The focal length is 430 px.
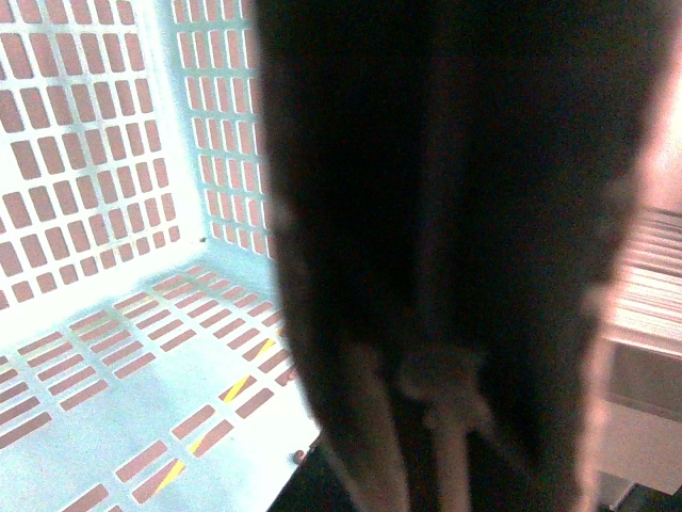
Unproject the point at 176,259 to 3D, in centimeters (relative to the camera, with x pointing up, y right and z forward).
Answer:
(0.2, -12.8, 33.1)

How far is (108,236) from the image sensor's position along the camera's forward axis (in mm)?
295

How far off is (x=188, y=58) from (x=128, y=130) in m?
0.06

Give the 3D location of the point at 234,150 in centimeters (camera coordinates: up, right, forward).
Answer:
(7.6, -7.2, 29.2)

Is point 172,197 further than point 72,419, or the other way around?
point 172,197

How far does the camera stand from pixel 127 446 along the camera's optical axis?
216 mm

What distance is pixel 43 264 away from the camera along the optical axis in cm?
26.9

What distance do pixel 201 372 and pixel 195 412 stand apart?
1.02 inches

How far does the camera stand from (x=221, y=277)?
317mm

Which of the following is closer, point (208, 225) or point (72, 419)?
point (72, 419)

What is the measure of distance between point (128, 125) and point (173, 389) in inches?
6.89

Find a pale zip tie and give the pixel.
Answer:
(442, 405)

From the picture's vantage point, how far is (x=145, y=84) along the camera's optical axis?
0.28 m

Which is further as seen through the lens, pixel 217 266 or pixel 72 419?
pixel 217 266

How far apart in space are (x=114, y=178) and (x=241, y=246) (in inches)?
3.87

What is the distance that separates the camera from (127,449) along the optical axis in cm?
21.5

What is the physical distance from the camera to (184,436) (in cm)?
22.2

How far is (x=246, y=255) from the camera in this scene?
12.89 inches
